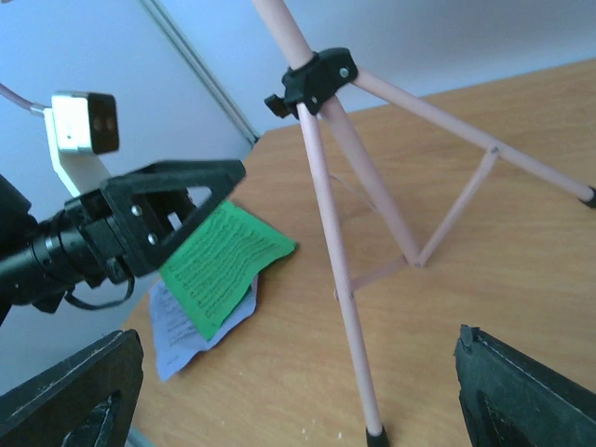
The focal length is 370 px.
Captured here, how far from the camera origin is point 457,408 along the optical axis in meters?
0.321

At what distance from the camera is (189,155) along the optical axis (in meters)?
0.911

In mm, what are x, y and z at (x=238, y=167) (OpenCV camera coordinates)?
(-46, -44, 301)

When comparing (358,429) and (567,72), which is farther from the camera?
(567,72)

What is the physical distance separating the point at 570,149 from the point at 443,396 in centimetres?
32.9

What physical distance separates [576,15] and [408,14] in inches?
8.94

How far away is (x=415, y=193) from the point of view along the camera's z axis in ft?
1.726

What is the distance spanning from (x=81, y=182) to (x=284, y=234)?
1.336 ft

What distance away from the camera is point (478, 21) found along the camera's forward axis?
550 mm

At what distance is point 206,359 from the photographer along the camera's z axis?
53.1 centimetres

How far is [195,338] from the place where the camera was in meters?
0.544

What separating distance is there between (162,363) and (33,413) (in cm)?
52.3

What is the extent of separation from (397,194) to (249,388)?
1.111ft

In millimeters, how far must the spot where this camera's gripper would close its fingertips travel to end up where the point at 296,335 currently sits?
392

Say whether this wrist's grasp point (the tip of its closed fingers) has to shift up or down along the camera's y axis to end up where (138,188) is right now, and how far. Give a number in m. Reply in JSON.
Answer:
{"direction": "up", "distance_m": 0.054}

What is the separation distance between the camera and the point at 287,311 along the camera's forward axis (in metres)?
0.508

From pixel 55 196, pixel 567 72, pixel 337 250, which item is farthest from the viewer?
pixel 55 196

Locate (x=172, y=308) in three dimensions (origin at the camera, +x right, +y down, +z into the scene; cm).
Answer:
(-21.7, 15.5, 64.4)

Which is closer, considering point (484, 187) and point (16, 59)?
point (484, 187)

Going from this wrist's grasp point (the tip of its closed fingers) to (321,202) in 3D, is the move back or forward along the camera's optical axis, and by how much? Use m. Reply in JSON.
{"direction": "forward", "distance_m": 0.179}

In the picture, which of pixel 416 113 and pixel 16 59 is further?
pixel 16 59

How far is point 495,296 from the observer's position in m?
0.367

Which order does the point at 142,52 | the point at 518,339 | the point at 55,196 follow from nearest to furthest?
1. the point at 518,339
2. the point at 55,196
3. the point at 142,52

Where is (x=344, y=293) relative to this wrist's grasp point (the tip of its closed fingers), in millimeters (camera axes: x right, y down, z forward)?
(38, 24, 194)

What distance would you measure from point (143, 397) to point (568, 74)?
30.83 inches

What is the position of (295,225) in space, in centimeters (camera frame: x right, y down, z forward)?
(0.0, 0.9, 63.0)

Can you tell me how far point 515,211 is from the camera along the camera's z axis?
0.419 m
